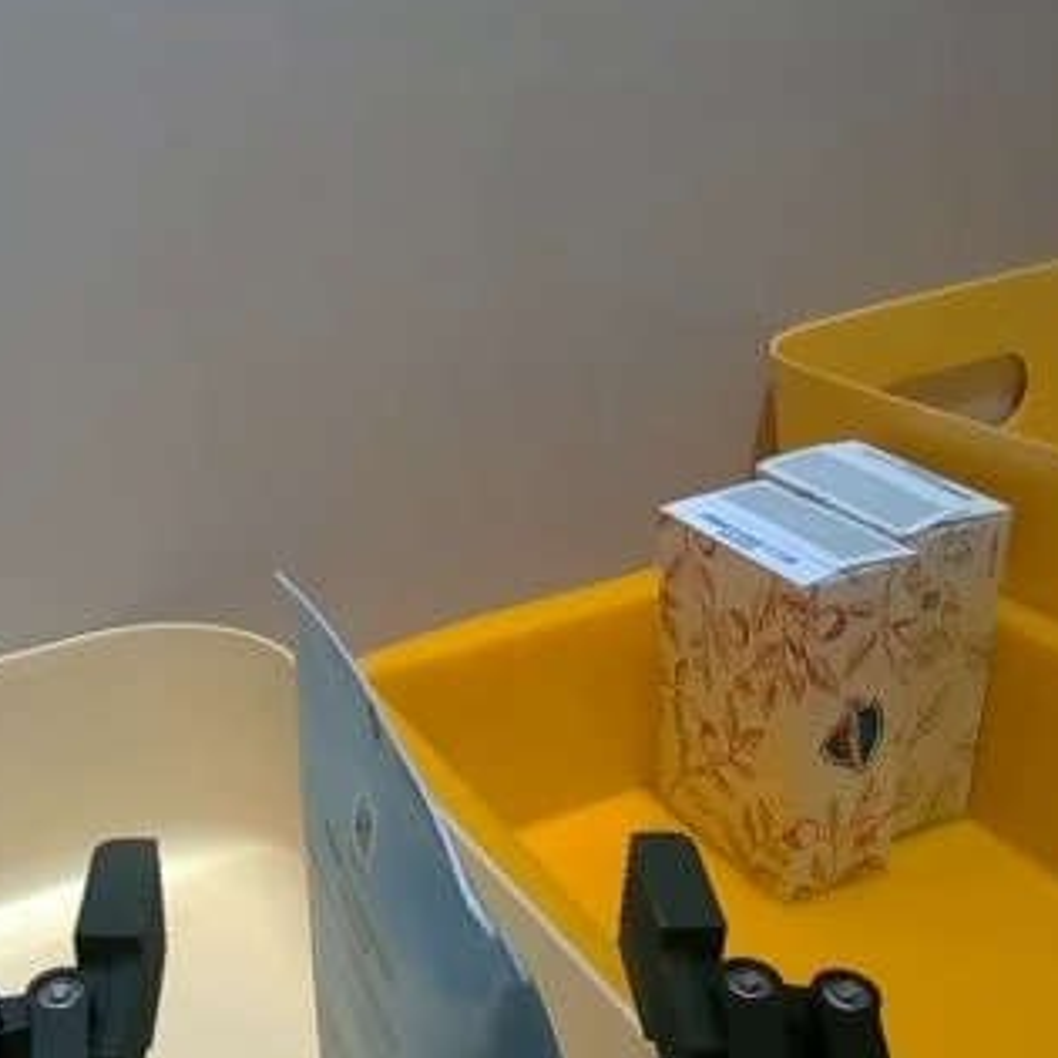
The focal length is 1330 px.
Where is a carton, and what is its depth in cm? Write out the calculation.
Location: (780, 733)
Edges: (785, 488), (785, 895)
Span in the image = 895 - 488 = 407 px
Physical span ≈ 11.0 cm
Distance = focal length · physical span / span in the image = 1330 · 11.0 / 407 = 35.9 cm
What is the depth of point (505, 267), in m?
0.400
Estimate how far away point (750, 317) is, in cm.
44.5
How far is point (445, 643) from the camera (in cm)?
37.6
